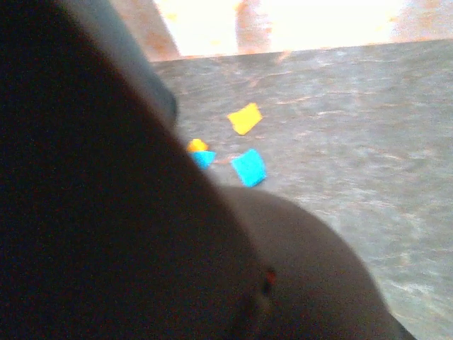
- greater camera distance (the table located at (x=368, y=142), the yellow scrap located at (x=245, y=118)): The yellow scrap.
